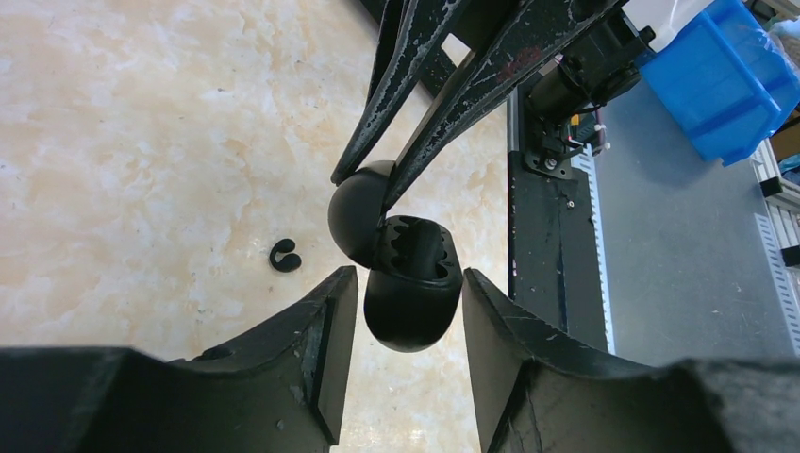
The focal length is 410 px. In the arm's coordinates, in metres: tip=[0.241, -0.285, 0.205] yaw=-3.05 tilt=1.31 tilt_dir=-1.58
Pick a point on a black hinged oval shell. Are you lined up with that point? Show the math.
Black hinged oval shell: pixel (412, 293)
Spot straight below the gripper: (406, 279)
Gap right in the image ~ -0.018 m
Gap up in the image ~ -0.019 m
Image right, in the arm's axes = (cos(yaw), sin(yaw)) = (cos(-3.05), sin(-3.05)) = (-0.996, -0.091)
Image up, in the arm's axes = (-sin(yaw), cos(yaw)) = (0.091, -0.996)
Move = gap right * image right + gap up * image up = -0.018 * (-0.996, -0.091) + (-0.019) * (0.091, -0.996) = (0.016, 0.021) m
Goal = tip + move = (0.241, -0.285) + (0.016, 0.021) = (0.257, -0.264) m
Distance to move = sqrt(0.016**2 + 0.021**2) = 0.026 m
Lined up (within 0.02 m)? 0.026 >= 0.02, so no
